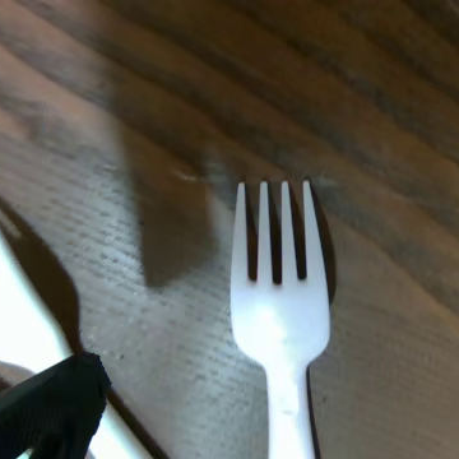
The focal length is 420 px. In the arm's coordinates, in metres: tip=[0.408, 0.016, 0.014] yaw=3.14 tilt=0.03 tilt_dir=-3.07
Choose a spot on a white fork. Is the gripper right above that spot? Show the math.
White fork: pixel (279, 311)
Spot straight below the gripper: (285, 320)
Error right in the image: about -0.002 m
Error up in the image: about 0.003 m
Image right, in the arm's axes = (cos(yaw), sin(yaw)) = (cos(3.14), sin(3.14)) = (-1.000, 0.002)
Image up, in the arm's axes = (-sin(yaw), cos(yaw)) = (-0.002, -1.000)
Move = error right * image right + error up * image up = -0.002 * (-1.000, 0.002) + 0.003 * (-0.002, -1.000) = (0.002, -0.003) m
Goal = tip + move = (0.408, 0.016) + (0.002, -0.003) = (0.410, 0.013) m
Length of the move = sqrt(0.002^2 + (-0.003)^2) = 0.004 m
Lined up (within 0.02 m)? 0.004 < 0.02, so yes
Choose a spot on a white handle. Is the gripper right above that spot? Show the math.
White handle: pixel (288, 399)
Spot straight below the gripper: (285, 320)
Error right in the image: about 0.001 m
Error up in the image: about -0.033 m
Image right, in the arm's axes = (cos(yaw), sin(yaw)) = (cos(3.14), sin(3.14)) = (-1.000, 0.002)
Image up, in the arm's axes = (-sin(yaw), cos(yaw)) = (-0.002, -1.000)
Move = error right * image right + error up * image up = 0.001 * (-1.000, 0.002) + (-0.033) * (-0.002, -1.000) = (-0.001, 0.033) m
Goal = tip + move = (0.408, 0.016) + (-0.001, 0.033) = (0.407, 0.049) m
Length of the move = sqrt((-0.001)^2 + 0.033^2) = 0.033 m
Lined up (within 0.02 m)? 0.033 >= 0.02, so no
